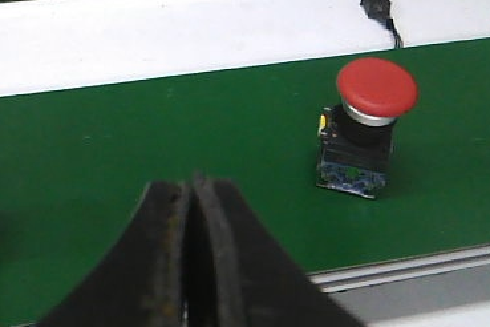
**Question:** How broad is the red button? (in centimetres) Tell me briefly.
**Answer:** Looks like 4 cm.

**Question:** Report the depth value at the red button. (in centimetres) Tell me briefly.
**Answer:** Looks like 33 cm.

